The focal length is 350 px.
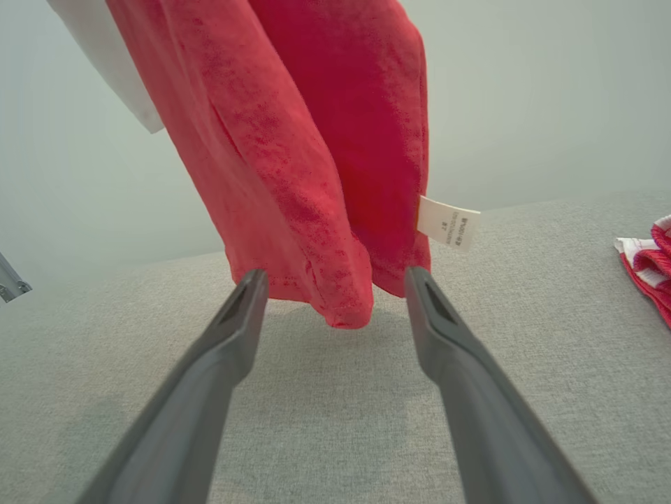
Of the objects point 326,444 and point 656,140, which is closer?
point 326,444

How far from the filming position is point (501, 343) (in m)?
0.259

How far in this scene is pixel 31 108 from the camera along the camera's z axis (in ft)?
2.282

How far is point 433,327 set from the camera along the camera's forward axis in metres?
0.084

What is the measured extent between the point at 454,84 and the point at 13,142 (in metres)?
0.965

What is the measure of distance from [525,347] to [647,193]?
33.6 cm

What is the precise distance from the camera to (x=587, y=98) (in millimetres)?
617

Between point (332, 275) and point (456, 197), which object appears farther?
point (456, 197)

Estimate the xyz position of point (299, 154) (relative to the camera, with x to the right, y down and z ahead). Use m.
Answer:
(-0.015, -0.041, 0.144)

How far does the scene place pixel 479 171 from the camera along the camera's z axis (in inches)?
27.69

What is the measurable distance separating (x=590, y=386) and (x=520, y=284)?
0.347ft

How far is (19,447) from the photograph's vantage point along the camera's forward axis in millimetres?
265

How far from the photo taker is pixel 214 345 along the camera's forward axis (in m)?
0.079

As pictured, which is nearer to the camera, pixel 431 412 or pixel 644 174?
pixel 431 412

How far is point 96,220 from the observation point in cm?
83.1

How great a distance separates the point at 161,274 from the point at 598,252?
0.523 m

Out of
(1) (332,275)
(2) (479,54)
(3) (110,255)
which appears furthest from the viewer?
(3) (110,255)

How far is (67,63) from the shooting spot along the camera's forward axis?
646mm

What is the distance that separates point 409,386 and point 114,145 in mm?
795

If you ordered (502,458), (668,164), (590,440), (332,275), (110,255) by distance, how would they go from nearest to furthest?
(502,458), (332,275), (590,440), (668,164), (110,255)

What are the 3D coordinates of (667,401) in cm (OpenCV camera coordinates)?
(19.8, 8.9, 20.1)

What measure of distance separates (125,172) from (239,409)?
28.14 inches

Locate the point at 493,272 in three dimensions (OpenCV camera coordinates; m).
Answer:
(0.149, 0.019, 0.331)
